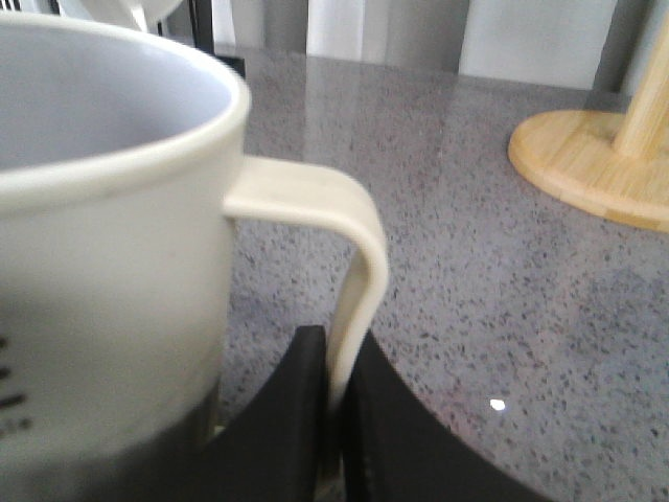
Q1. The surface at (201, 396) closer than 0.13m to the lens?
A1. yes

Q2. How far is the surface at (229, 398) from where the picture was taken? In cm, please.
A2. The camera is 15.0cm from the surface at (229, 398).

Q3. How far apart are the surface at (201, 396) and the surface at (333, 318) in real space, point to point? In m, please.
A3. Around 0.027m.

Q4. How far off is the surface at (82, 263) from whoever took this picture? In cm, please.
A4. Around 5.6cm.

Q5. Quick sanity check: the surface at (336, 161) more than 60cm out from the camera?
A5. no

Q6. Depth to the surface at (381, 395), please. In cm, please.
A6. Depth: 8.1cm.

